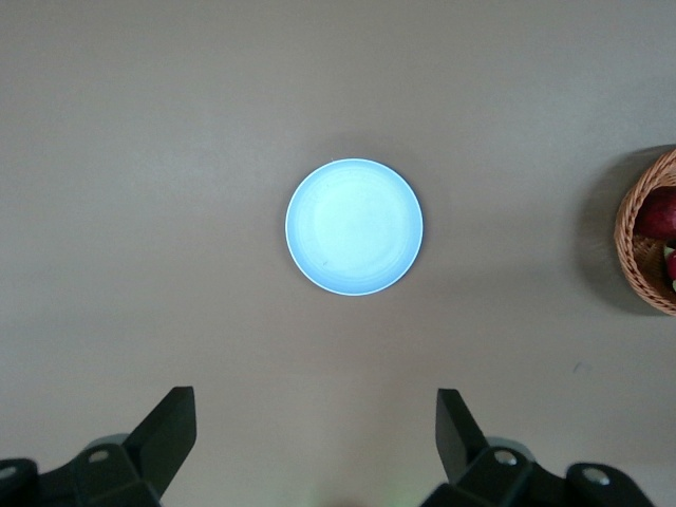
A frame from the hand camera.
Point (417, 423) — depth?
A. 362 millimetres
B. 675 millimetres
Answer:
B.
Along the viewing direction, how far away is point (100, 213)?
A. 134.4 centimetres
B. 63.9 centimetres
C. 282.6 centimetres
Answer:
B.
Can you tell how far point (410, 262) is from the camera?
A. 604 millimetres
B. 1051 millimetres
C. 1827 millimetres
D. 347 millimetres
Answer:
A.
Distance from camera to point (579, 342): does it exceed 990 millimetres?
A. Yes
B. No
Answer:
B.
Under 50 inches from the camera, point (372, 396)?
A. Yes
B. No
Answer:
A.
